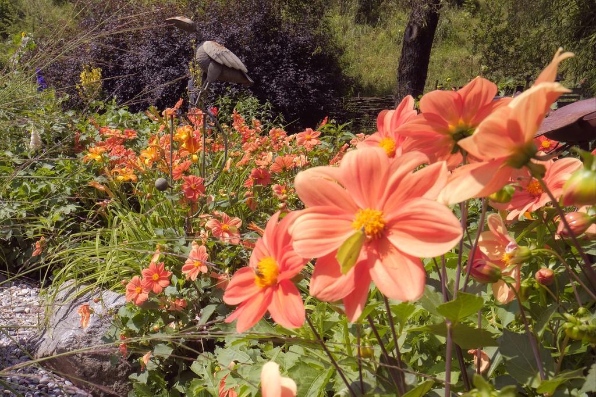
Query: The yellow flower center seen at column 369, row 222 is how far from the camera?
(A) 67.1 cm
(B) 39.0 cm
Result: B
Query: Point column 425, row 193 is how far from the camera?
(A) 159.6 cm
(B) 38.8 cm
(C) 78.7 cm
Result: B
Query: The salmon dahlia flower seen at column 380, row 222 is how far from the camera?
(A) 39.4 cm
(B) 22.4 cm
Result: A
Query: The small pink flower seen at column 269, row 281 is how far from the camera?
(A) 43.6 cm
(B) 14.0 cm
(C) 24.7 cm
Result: A
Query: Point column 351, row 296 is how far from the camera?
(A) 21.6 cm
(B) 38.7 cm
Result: B
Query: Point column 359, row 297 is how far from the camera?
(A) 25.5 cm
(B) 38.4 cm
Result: B
